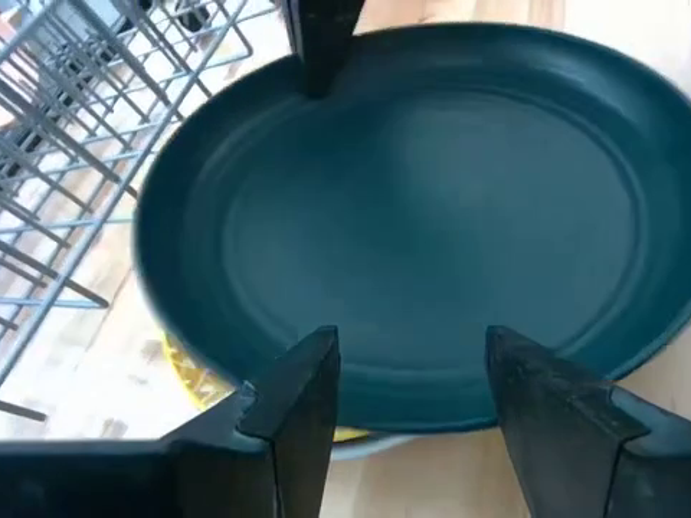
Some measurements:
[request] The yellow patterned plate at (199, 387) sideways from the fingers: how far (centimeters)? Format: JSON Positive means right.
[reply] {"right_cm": -8.9}
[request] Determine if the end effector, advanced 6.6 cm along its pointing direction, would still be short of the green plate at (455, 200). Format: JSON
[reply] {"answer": true}
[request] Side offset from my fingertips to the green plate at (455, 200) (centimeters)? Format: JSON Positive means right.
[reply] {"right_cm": 2.6}
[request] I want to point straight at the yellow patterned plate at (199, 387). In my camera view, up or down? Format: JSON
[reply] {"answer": "down"}
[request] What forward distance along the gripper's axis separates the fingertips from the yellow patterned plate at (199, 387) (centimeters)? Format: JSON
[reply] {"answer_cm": 8.3}
